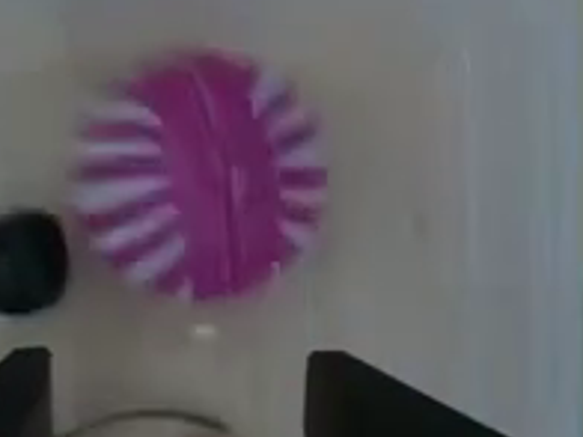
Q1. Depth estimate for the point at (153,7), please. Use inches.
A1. About 9.4 inches.

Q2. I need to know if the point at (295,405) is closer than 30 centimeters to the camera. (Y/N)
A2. Y

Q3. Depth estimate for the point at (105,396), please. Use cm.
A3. It's roughly 23.3 centimeters from the lens.

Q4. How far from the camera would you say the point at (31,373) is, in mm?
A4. Maybe 95 millimeters.

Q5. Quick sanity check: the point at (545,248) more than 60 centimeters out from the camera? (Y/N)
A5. N

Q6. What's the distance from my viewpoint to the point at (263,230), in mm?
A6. 200 millimeters or so.

